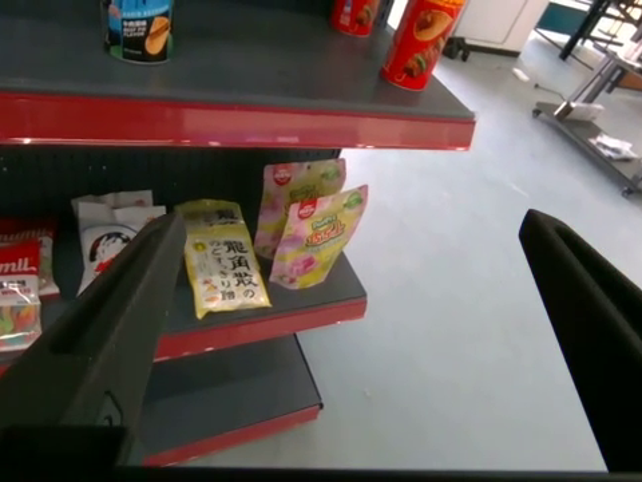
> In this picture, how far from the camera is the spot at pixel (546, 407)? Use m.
1.534 m
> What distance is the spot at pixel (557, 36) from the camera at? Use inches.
186.2 in
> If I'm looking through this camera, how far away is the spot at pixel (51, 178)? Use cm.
76.1 cm
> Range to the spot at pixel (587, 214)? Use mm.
2502 mm
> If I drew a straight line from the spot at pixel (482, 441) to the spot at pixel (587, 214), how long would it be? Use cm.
170.3 cm
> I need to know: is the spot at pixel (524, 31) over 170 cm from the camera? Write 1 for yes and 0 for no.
1
